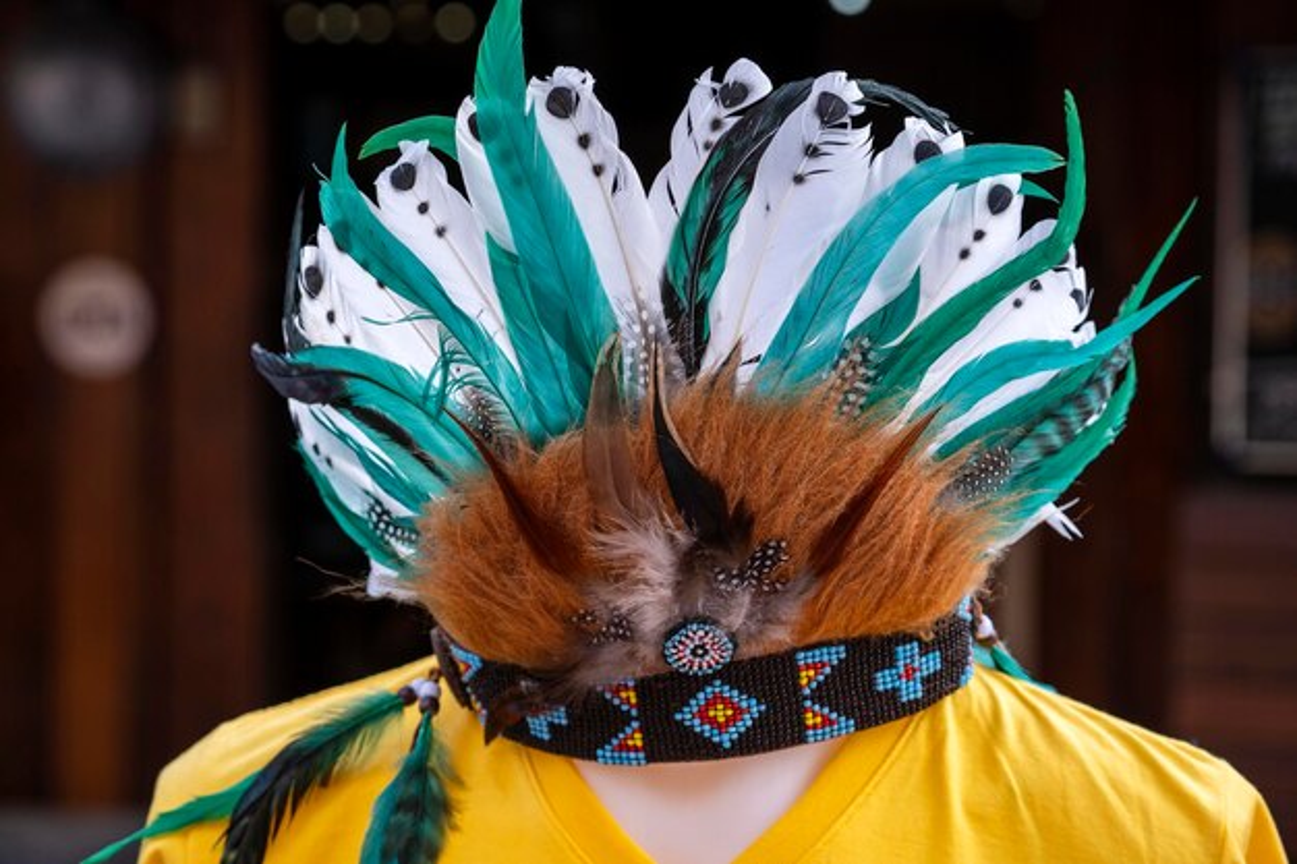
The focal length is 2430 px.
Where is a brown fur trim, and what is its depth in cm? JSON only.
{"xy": [639, 560], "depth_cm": 87.8}
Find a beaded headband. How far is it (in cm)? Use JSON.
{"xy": [726, 695], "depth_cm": 89.9}
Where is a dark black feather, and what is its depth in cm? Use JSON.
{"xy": [717, 216], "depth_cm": 88.7}
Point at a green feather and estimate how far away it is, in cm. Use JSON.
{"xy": [993, 282], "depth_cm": 90.3}
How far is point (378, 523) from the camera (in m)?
0.971
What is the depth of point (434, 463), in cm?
93.2
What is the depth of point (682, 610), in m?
0.886
